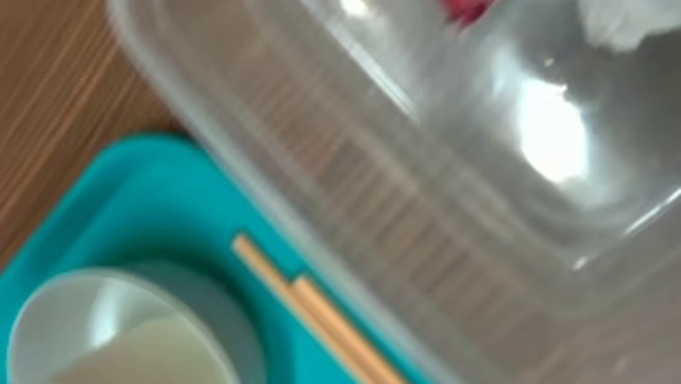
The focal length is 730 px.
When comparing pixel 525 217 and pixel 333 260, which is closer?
pixel 333 260

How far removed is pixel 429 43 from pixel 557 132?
0.058m

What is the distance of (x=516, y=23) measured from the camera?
0.258 meters

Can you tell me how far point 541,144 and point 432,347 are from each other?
0.107 meters

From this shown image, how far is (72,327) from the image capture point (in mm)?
331

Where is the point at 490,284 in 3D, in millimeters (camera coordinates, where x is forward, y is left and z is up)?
(297, -61, -37)

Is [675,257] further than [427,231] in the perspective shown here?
No

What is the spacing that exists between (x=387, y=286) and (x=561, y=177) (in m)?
0.105

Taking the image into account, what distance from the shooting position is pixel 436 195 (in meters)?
0.287

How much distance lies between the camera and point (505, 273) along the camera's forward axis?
29.3cm

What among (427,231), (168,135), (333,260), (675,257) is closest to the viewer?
(333,260)

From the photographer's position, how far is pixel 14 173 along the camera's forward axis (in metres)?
0.365

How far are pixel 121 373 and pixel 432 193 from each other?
0.137 m

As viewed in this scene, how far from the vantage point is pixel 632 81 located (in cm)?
25.2

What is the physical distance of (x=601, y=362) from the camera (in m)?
0.293

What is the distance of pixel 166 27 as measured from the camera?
0.200 m

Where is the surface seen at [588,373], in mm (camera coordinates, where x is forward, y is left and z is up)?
(297, -99, -72)

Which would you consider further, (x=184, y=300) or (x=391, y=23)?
(x=184, y=300)

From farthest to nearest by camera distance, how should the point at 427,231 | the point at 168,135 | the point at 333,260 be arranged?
the point at 168,135, the point at 427,231, the point at 333,260

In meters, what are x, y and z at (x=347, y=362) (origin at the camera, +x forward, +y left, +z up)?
(0.325, -0.003, -0.074)

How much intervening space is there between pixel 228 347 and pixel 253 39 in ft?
0.408

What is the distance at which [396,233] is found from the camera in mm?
302
